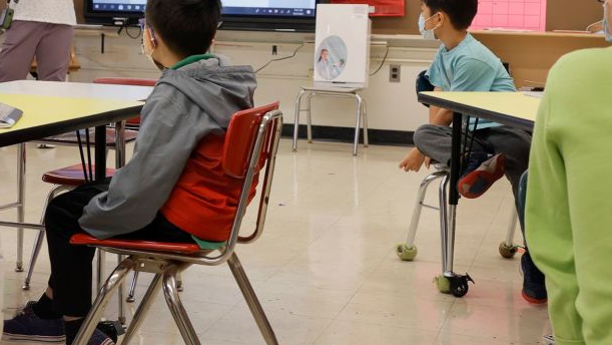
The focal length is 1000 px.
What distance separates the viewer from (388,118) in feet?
20.8

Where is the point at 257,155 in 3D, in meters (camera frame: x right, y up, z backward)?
(-0.10, 0.03, -2.00)

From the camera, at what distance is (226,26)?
6.32 m

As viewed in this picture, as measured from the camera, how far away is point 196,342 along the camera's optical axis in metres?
2.03

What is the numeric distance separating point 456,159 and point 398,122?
335 cm

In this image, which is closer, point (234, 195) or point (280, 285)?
point (234, 195)

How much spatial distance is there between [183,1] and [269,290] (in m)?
1.28

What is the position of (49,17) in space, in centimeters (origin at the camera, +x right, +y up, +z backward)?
(-142, 86, -548)

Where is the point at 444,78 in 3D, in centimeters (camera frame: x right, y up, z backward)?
(48, 32, -348)

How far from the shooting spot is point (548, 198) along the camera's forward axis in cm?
133

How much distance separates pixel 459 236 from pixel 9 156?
8.96 ft

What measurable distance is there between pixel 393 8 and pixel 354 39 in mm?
382

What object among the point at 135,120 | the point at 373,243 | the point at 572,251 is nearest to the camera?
the point at 572,251

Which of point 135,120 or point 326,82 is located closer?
point 135,120

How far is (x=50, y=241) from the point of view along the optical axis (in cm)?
219

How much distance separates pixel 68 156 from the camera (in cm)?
563

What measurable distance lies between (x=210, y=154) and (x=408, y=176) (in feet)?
10.9

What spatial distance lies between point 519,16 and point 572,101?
4.85 m

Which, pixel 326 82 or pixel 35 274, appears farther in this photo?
pixel 326 82

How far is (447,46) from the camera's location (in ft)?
11.6

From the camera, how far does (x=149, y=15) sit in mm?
2181

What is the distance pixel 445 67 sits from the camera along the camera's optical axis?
347 cm

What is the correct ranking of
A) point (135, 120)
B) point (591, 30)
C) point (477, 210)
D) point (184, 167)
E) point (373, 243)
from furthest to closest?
point (591, 30), point (477, 210), point (373, 243), point (135, 120), point (184, 167)
